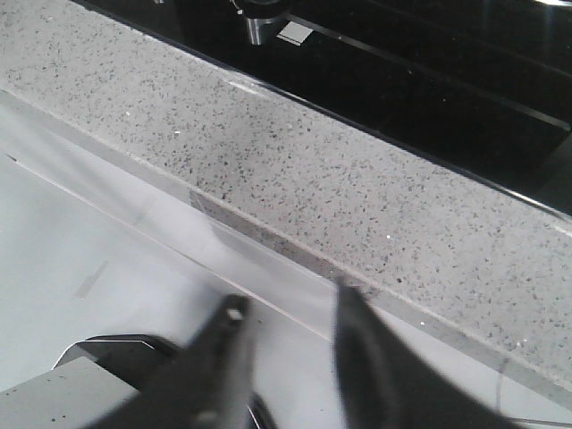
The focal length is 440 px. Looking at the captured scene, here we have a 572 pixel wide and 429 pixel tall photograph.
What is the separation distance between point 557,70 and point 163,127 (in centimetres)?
25.6

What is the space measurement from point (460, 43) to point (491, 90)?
0.04m

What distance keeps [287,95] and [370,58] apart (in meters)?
0.06

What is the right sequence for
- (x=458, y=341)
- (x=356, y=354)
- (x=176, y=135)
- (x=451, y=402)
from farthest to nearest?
(x=176, y=135), (x=458, y=341), (x=356, y=354), (x=451, y=402)

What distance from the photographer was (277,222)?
0.26 metres

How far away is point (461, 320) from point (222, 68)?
215 mm

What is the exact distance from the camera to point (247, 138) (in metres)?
0.28

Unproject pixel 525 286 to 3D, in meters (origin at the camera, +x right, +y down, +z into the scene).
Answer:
(0.129, 0.044, 0.237)

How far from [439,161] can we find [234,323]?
207 millimetres

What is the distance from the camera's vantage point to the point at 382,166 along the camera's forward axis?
26.9cm

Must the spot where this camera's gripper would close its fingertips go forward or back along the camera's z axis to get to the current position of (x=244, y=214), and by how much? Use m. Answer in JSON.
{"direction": "forward", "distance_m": 0.143}

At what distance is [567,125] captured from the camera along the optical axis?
0.882ft

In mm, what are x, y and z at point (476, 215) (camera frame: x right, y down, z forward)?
(111, 7, 254)

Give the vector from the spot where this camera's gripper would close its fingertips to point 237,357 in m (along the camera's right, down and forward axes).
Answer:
(-0.012, -0.001, -0.026)

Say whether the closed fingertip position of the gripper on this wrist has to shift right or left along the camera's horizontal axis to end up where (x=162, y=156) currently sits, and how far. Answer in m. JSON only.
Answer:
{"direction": "left", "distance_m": 0.078}

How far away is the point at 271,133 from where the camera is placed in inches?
11.05

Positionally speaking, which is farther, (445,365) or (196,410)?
(445,365)

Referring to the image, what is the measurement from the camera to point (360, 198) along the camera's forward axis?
10.28 inches

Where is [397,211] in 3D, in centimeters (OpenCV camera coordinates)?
(6.7, 0.4, 25.7)

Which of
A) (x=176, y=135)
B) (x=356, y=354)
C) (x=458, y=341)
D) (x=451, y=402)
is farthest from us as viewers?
(x=176, y=135)

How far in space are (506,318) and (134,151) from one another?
233 millimetres

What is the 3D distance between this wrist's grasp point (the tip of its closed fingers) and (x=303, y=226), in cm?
14.1

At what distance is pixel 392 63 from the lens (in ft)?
0.96

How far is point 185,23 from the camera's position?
0.32m

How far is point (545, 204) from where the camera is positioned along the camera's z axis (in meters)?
0.25

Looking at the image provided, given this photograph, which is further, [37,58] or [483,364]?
[37,58]

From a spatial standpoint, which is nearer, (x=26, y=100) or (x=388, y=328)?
(x=388, y=328)
